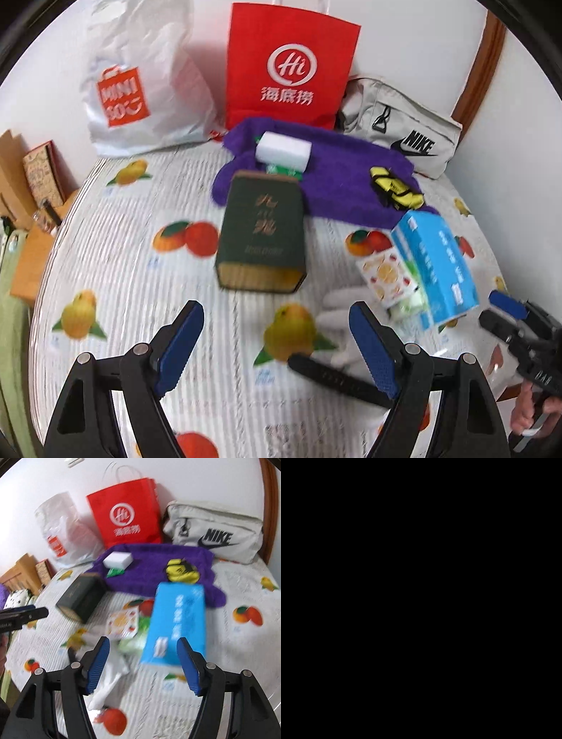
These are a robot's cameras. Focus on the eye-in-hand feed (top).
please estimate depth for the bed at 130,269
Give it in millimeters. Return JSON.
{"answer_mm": 209}

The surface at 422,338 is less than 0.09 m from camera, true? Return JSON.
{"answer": false}

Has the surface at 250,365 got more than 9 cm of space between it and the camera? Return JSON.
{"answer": true}

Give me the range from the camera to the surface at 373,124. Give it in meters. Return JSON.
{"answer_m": 0.398}

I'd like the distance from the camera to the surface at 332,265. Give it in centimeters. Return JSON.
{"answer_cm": 26.2}

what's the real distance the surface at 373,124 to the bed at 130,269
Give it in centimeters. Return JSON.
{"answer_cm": 49.2}

